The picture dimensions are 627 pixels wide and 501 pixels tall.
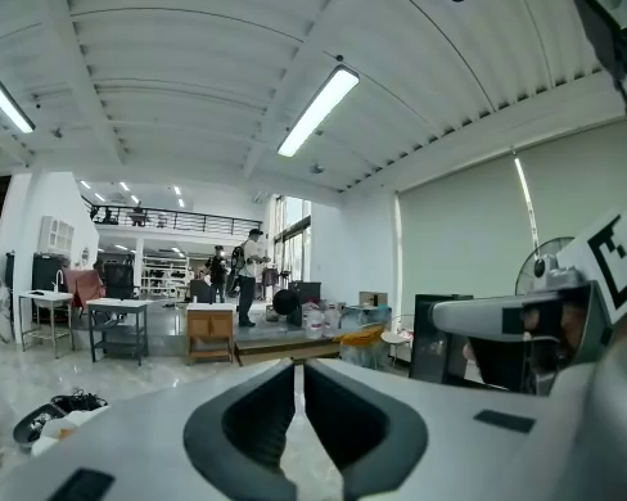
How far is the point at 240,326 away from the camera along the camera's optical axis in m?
3.435

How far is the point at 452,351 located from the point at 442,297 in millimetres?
468

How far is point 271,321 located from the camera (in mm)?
4035

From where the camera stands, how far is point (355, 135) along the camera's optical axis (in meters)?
2.290

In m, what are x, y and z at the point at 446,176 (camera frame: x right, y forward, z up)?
(1.871, 2.407, 1.046)

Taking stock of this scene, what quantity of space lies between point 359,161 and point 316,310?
8.446ft

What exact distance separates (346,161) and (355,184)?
2.565 feet

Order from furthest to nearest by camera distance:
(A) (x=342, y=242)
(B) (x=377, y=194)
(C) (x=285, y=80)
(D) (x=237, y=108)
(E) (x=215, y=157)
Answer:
1. (A) (x=342, y=242)
2. (B) (x=377, y=194)
3. (E) (x=215, y=157)
4. (D) (x=237, y=108)
5. (C) (x=285, y=80)

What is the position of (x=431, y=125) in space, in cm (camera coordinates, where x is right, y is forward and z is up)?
(141.1, 194.5, 149.2)

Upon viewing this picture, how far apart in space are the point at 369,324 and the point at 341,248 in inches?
74.34

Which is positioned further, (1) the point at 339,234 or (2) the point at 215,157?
(1) the point at 339,234

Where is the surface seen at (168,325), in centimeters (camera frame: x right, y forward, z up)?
(-254.1, 275.9, -131.9)

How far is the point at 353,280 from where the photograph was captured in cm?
358.9

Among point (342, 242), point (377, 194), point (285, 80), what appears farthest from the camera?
point (342, 242)

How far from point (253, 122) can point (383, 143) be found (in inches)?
65.67

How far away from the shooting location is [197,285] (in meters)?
2.659

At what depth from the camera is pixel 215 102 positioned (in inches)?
64.91

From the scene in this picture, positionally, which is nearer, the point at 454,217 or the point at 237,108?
the point at 237,108

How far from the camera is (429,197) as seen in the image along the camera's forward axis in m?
2.634

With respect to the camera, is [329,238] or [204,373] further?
[329,238]

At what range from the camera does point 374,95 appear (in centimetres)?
165.4

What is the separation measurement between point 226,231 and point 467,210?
20.220 ft

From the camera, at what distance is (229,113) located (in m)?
1.844
